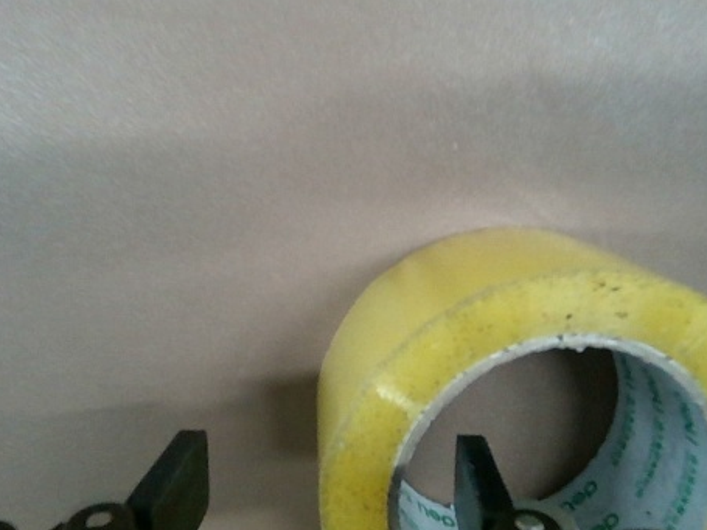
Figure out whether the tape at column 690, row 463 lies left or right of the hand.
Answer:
Right
